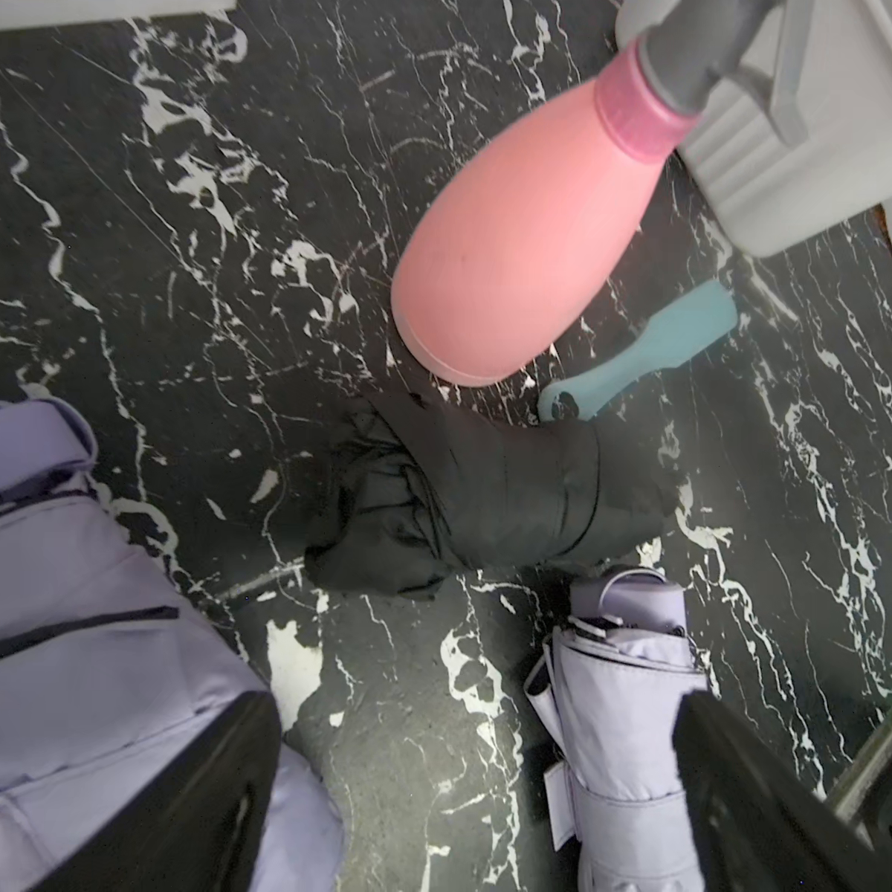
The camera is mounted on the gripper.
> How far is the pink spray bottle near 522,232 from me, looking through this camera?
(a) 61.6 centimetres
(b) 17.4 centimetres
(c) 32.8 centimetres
(b)
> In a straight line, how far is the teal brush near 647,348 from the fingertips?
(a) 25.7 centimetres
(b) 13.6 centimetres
(a)
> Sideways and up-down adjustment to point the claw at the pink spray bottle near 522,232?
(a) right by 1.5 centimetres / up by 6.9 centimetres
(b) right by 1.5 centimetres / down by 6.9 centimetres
(a)
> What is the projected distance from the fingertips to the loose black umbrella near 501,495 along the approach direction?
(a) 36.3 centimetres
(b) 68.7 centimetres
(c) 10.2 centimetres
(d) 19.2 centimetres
(c)
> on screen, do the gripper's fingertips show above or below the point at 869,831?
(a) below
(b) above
(b)
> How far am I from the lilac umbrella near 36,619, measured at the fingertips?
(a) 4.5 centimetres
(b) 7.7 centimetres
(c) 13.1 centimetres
(c)
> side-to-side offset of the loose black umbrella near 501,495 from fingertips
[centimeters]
Right by 0.8 centimetres.
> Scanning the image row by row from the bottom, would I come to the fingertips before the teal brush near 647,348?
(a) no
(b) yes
(b)
